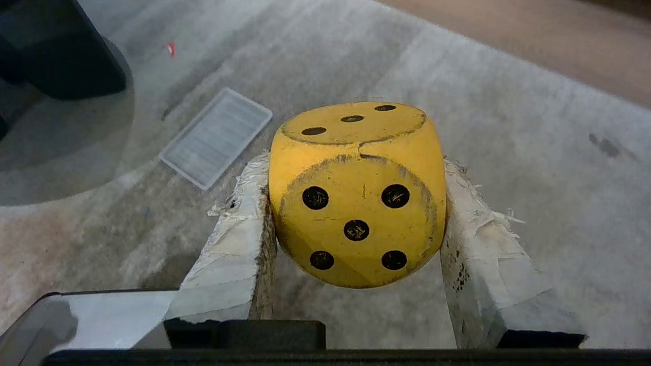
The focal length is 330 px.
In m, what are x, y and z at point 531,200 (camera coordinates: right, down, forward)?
(0.458, 0.033, 0.718)

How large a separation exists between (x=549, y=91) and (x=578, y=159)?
201 millimetres

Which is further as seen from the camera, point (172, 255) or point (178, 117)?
point (178, 117)

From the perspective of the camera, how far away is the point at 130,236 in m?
0.776

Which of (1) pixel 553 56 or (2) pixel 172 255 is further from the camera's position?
(1) pixel 553 56

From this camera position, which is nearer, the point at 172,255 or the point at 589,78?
the point at 172,255

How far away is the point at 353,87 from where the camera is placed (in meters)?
0.899

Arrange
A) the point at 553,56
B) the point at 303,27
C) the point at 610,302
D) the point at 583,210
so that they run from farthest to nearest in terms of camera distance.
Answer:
the point at 303,27 > the point at 553,56 > the point at 583,210 > the point at 610,302

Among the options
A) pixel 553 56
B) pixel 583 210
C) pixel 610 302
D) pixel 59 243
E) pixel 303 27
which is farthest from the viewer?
pixel 303 27

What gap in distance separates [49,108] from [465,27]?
1276mm

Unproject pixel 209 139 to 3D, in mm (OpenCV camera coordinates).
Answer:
(-307, -121, 872)

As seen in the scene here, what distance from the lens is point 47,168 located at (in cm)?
89.0

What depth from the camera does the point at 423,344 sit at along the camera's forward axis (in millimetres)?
616

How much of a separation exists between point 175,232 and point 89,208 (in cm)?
25.1

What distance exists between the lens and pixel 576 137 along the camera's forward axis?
77.1 cm

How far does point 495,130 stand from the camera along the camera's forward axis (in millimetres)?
799

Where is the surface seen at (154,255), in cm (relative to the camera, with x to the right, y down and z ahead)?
(-38.9, 16.2, 74.9)

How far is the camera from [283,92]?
3.011 ft

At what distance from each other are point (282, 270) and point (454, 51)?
0.759m

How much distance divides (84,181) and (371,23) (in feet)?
3.048

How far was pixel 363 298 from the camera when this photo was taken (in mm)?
661

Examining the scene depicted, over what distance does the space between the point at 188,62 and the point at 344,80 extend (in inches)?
19.35

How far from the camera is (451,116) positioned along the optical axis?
82.8 centimetres
